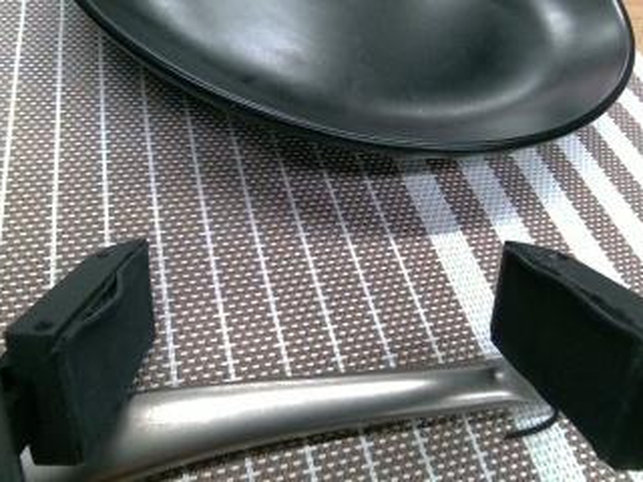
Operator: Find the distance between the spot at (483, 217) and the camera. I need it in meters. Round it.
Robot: 0.14
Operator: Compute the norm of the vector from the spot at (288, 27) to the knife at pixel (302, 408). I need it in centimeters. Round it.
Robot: 14
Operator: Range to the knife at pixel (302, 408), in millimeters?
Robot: 92
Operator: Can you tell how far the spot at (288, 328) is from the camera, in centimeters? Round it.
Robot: 11
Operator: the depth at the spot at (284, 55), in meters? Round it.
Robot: 0.15
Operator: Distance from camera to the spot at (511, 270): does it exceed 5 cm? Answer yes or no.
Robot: yes
